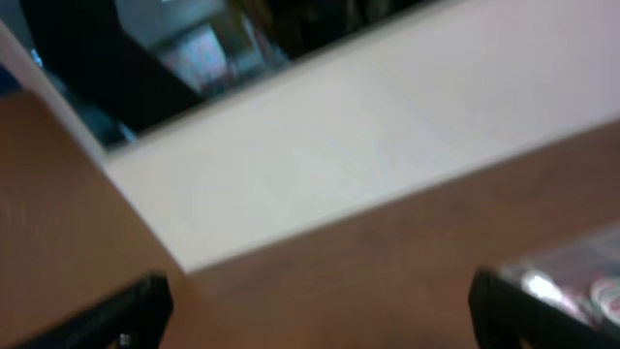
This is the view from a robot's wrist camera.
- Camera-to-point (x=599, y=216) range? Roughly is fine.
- 51 centimeters
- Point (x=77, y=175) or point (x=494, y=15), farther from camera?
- point (x=77, y=175)
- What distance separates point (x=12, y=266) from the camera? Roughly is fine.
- 69 centimeters
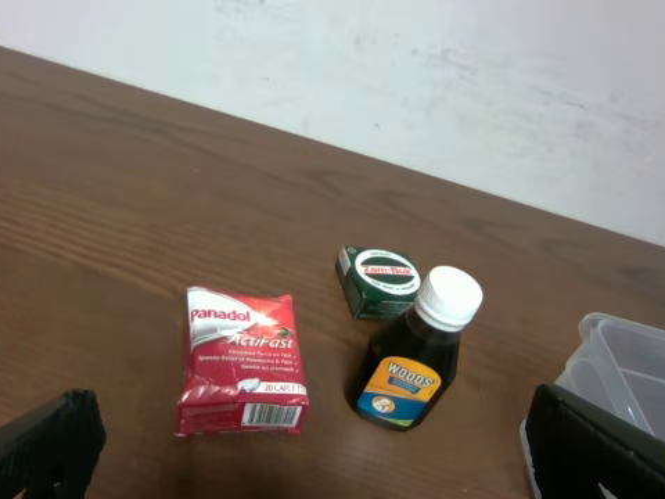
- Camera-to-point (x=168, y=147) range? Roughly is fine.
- 49 centimeters
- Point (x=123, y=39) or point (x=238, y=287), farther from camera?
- point (x=123, y=39)
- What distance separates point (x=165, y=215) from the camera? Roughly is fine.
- 39 centimeters
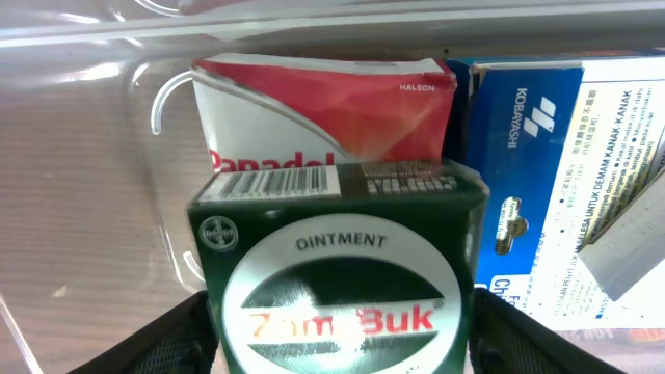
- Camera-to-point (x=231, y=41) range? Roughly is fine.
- 12 centimeters
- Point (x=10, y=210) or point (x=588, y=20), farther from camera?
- point (x=10, y=210)
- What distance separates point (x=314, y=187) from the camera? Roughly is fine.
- 8 centimeters
